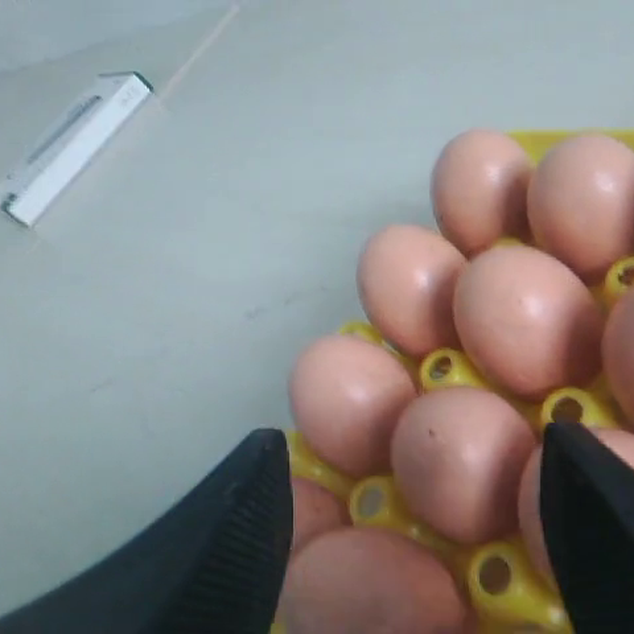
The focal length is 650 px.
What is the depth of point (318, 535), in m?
0.200
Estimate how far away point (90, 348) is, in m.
0.451
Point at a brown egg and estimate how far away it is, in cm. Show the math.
Pixel: (462, 443)
Opposite edges: (442, 534), (476, 389)
Apparent span = sqrt((476 - 442)**2 + (534 - 389)**2) = 149 px
True span ~ 4.1 cm
Depth = focal length * true span / apparent span = 650 * 4.1 / 149 = 17.9 cm
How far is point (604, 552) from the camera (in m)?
0.088
